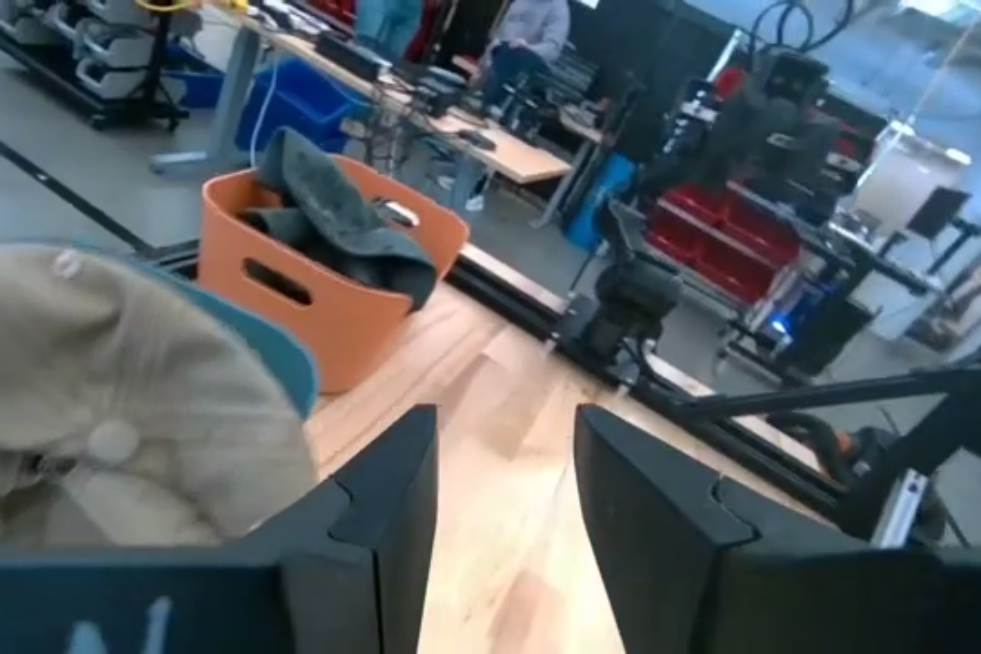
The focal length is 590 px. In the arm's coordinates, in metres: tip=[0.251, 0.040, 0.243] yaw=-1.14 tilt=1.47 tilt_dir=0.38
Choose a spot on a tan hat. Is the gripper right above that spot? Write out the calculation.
Tan hat: pixel (51, 402)
Where the gripper would land: below the picture
Offset right in the picture ≈ -0.114 m
Offset up in the picture ≈ 0.079 m
Picture right, in the arm's axes = (cos(yaw), sin(yaw)) = (cos(-1.14), sin(-1.14)) = (0.418, -0.909)
Picture up, in the arm's axes = (-sin(yaw), cos(yaw)) = (0.909, 0.418)
Move = offset right × picture right + offset up × picture up = -0.114 × (0.418, -0.909) + 0.079 × (0.909, 0.418) = (0.024, 0.137) m
Target = tip + move = (0.251, 0.040) + (0.024, 0.137) = (0.275, 0.177) m
Distance to move = √(0.024² + 0.137²) = 0.139 m
Lined up (within 0.02 m)? 0.139 ≥ 0.02, so no
